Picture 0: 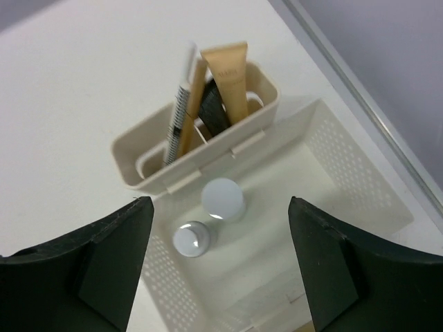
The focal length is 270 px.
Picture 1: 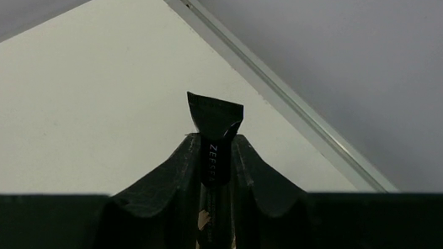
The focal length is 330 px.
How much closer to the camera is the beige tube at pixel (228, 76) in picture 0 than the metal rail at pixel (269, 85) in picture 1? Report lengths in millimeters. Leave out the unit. 209
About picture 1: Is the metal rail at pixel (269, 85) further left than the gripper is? no
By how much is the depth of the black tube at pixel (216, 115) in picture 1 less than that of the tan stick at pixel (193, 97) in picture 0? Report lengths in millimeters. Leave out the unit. 34
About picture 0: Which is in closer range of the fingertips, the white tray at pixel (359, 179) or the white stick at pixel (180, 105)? white stick
